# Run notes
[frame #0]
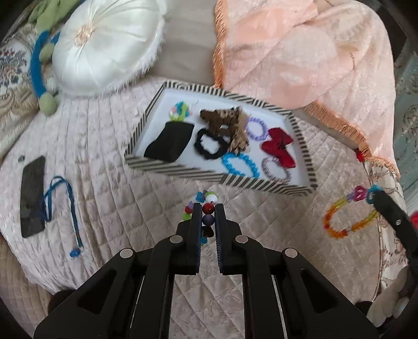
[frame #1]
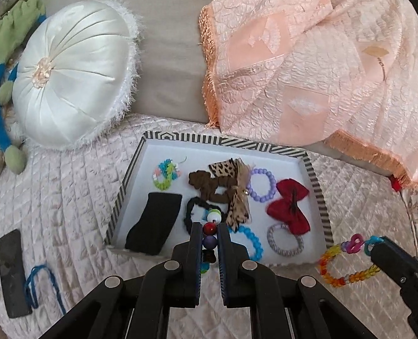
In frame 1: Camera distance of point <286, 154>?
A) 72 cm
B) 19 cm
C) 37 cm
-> C)
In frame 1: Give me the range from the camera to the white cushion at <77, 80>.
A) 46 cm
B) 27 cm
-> B)
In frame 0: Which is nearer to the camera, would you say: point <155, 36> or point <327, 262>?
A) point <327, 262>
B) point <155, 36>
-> A)
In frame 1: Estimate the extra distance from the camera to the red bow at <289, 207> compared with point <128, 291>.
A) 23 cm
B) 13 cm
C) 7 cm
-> A)
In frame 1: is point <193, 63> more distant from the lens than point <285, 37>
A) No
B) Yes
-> B)
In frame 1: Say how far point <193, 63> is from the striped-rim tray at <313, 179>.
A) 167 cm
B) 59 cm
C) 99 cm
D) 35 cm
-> D)
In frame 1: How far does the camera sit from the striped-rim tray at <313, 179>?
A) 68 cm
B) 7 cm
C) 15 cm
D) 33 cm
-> D)
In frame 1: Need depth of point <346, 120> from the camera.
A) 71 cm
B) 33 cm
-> B)
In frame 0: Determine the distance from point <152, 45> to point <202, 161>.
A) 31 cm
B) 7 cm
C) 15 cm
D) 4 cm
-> A)
